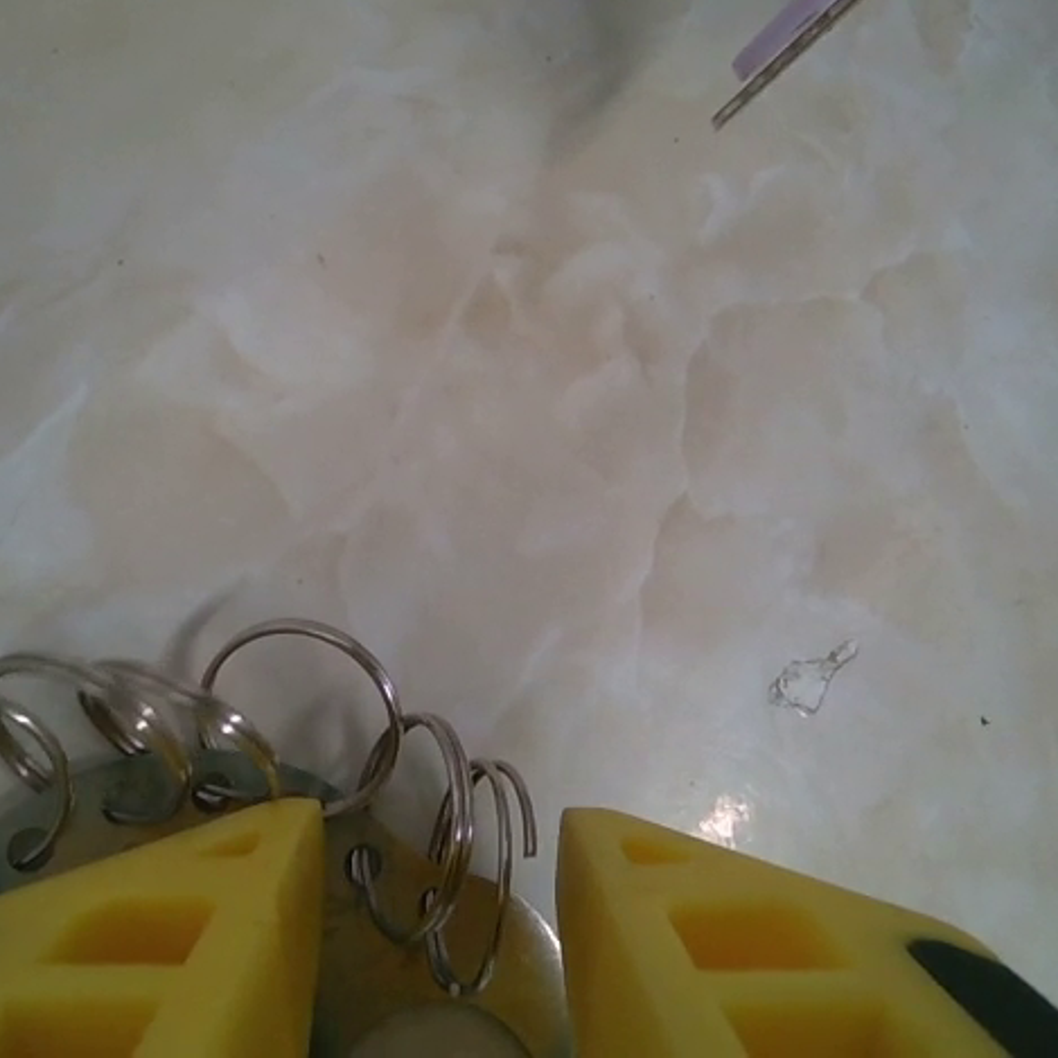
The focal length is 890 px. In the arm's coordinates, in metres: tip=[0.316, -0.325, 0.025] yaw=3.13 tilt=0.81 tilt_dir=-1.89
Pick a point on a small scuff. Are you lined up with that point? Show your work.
Small scuff: pixel (804, 680)
Spot straight below the gripper: (417, 843)
Error right in the image ≈ 0.055 m
Error up in the image ≈ 0.021 m
Image right, in the arm's axes = (cos(yaw), sin(yaw)) = (cos(3.13), sin(3.13)) = (-1.000, 0.012)
Image up, in the arm's axes = (-sin(yaw), cos(yaw)) = (-0.012, -1.000)
Move = error right · image right + error up · image up = 0.055 · (-1.000, 0.012) + 0.021 · (-0.012, -1.000) = (-0.055, -0.020) m
New position = tip + move = (0.316, -0.325) + (-0.055, -0.020) = (0.261, -0.345) m
Distance to move = √((-0.055)² + (-0.020)²) = 0.059 m
Lined up (within 0.02 m)? 0.059 ≥ 0.02, so no
